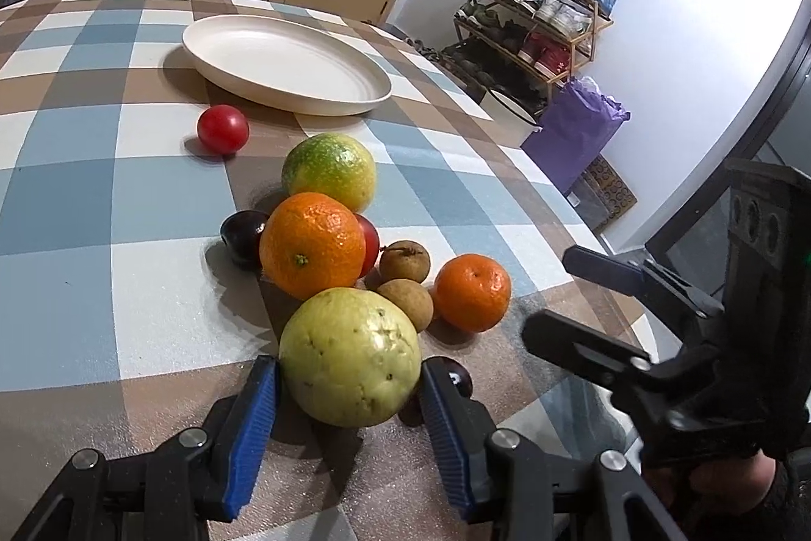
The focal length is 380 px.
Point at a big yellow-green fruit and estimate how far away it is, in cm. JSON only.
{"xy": [347, 348], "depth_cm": 10.5}
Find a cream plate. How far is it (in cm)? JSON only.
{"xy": [279, 64], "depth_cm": 31.4}
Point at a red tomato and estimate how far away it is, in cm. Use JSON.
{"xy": [222, 127], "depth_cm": 19.2}
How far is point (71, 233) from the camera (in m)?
0.138
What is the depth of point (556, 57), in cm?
119.5
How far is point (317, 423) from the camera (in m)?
0.135
